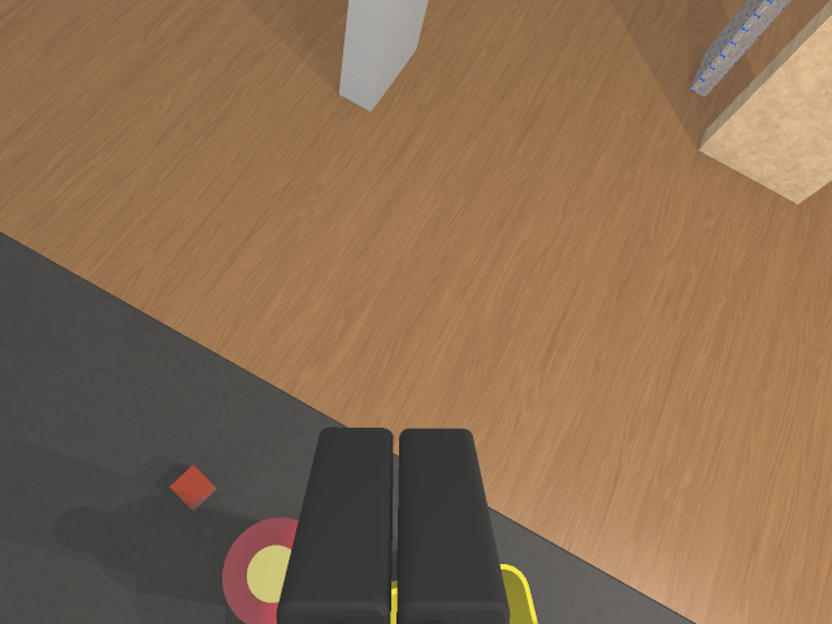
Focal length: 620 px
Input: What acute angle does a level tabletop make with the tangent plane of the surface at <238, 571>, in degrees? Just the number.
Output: 63
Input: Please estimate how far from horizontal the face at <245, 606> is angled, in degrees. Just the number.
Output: 64
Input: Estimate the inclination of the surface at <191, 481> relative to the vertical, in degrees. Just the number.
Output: 90
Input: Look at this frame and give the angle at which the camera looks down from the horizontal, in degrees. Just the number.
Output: 66
